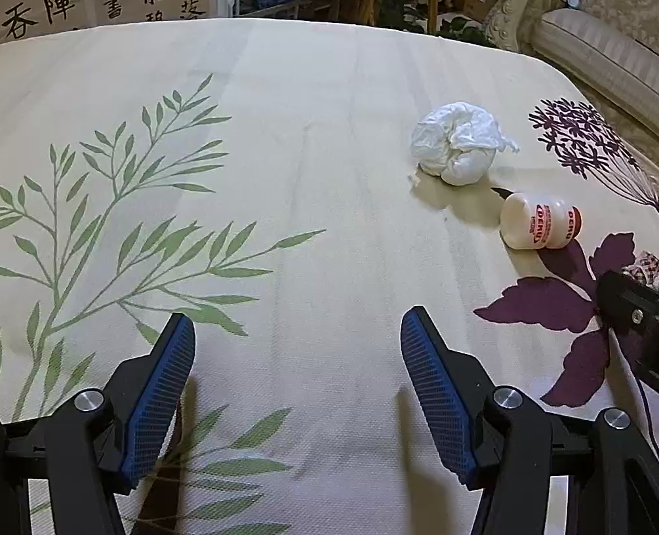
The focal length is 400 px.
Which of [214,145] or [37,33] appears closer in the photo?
[214,145]

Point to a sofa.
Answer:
(653, 55)

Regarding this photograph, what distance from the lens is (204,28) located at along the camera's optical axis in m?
0.283

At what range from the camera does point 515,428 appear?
73 mm

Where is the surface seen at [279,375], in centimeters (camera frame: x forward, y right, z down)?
(13.2, -1.6, 3.7)

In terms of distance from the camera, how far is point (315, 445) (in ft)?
0.391

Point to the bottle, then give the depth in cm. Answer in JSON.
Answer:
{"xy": [539, 222], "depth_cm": 15.9}

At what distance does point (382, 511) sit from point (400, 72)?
0.269 m

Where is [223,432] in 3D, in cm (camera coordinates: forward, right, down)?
(11.8, -3.2, 5.3)

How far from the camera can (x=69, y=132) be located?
191mm

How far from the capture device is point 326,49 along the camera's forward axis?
0.901ft

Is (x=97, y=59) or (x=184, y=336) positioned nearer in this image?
(x=184, y=336)

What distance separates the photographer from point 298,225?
0.170 meters

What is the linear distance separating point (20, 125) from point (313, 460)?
0.257 m

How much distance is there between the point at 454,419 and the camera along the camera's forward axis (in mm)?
82

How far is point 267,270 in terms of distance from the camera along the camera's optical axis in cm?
15.6

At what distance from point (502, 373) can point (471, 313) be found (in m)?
0.028

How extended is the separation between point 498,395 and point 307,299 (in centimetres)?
8.4

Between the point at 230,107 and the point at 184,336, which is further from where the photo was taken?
the point at 230,107
